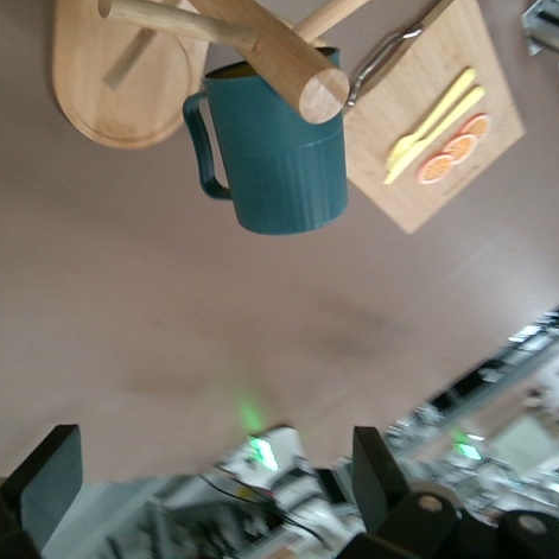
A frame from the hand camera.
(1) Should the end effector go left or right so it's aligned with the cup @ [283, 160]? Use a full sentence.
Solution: Compared with the jaws, the cup @ [283, 160] is off to the right.
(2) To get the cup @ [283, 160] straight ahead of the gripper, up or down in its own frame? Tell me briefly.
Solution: It's up in the gripper's frame.
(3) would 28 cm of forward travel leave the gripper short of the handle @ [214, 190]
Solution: Nope.
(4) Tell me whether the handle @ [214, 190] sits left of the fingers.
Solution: Yep.
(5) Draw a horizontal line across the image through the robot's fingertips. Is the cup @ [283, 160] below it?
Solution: Nope.
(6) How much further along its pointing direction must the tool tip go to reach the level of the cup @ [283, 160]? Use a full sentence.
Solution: In the gripper's forward direction, the gap from the tips to the cup @ [283, 160] measures 9.7 cm.
